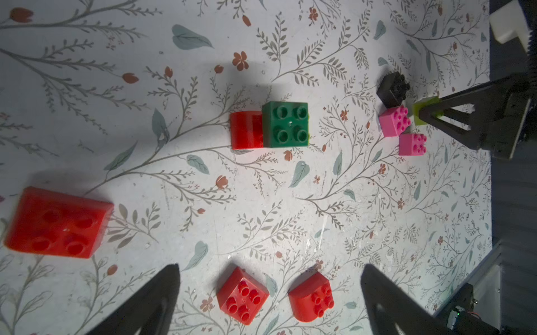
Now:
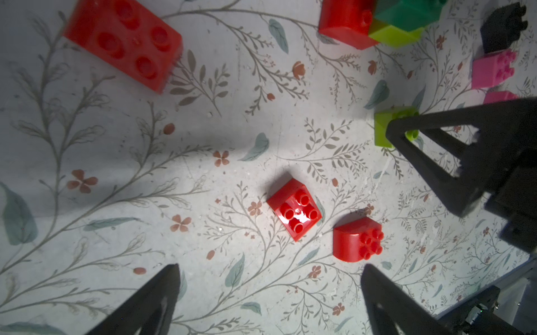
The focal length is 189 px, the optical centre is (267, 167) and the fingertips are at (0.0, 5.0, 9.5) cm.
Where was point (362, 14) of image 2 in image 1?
[259, 137]
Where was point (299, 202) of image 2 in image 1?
[241, 294]
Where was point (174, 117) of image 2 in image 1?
[115, 259]
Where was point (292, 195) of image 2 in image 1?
[234, 289]
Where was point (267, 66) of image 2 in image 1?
[192, 189]
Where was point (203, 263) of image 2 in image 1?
out of view
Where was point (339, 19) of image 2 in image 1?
[244, 144]
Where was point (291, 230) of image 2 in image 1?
[240, 319]
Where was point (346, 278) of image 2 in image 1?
[313, 331]
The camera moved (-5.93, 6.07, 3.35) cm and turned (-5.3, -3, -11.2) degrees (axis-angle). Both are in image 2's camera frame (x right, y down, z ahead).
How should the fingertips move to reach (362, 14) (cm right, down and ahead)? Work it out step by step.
Match in image 1: (259, 137)
Lens distortion: small
Corrected for the turn = (259, 137) rotated by (5.3, 3, 11.2) degrees = (277, 119)
Shift in y = 119 - 14 = 105 px
Pixels from centre = 119 - 167 = -48 px
Depth = (focal length * move down - pixels from centre * move ahead) / shift = (189 * 6.07 - (-48) * 3.35) / 105 = (1147.23 - (-160.8)) / 105 = 1308.03 / 105 = 12.5 cm
Right of the camera: about 6.3 cm
Down from the camera: about -9.5 cm
From the fingertips = (right, down, depth) - fingertips = (6.3, -9.5, 12.5) - (0.0, 5.0, 9.5) = (6.3, -14.5, 3.0) cm
Between the fingers? no
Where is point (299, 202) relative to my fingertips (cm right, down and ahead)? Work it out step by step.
Match in image 1: (241, 294)
Lens distortion: small
Corrected for the turn = (241, 294) rotated by (5.3, 3, 11.2) degrees = (231, 263)
Shift in x = 231 - 299 = -68 px
Pixels from centre = 231 - 267 = -36 px
Depth = (focal length * move right - pixels from centre * move ahead) / shift = (189 * (-5.93) - (-36) * 3.35) / (-68) = (-1120.77 - (-120.6)) / (-68) = -1000.17 / (-68) = 14.7 cm
Right of the camera = (x - centre x) * depth / focal length = (299 - 267) * 14.7 / 189 = 2.5 cm
Down from the camera = (y - centre y) * depth / focal length = (202 - 167) * 14.7 / 189 = 2.7 cm
From the fingertips = (right, down, depth) - fingertips = (2.5, 2.7, 14.7) - (0.0, 5.0, 9.5) = (2.5, -2.3, 5.2) cm
Between the fingers? no
